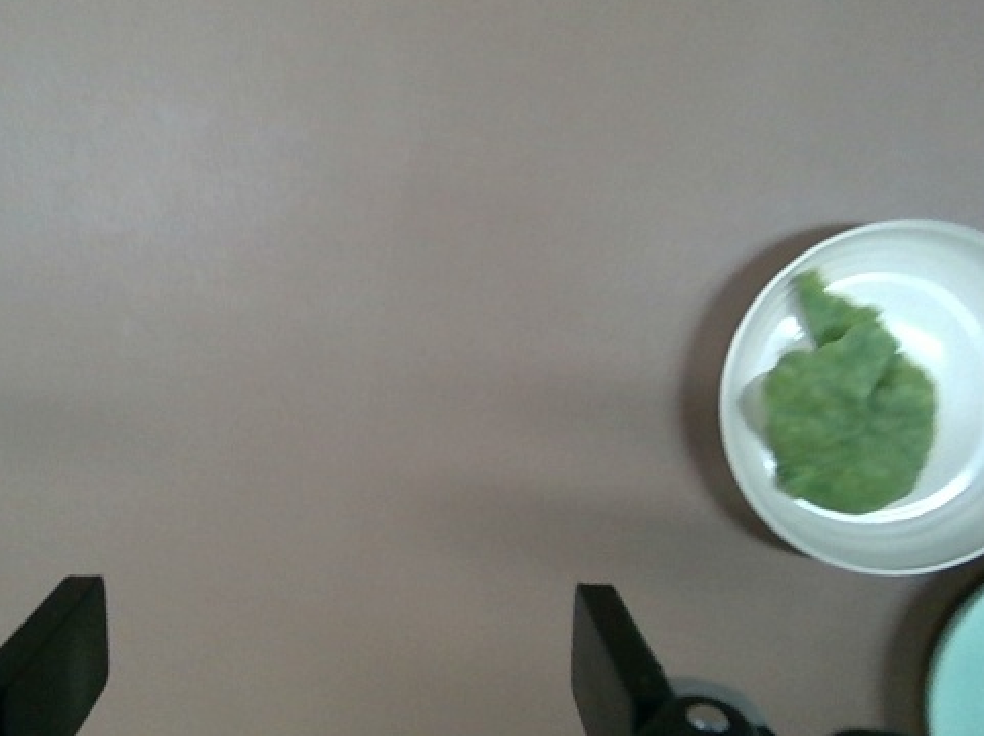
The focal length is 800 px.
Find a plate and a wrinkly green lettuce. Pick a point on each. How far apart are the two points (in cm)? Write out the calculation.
Plate: at (954, 293), depth ≈ 44.5 cm
Wrinkly green lettuce: at (850, 405), depth ≈ 43.5 cm
Offset across the image ≈ 9.1 cm
Depth offset = 44.5 - 43.5 = 1.0 cm
Total distance = sqrt(offset across the image^2 + depth offset^2) = sqrt(9.1^2 + 1.0^2) = 9.2 cm
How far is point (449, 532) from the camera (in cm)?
46.6
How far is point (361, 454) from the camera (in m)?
0.46
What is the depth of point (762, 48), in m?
0.45
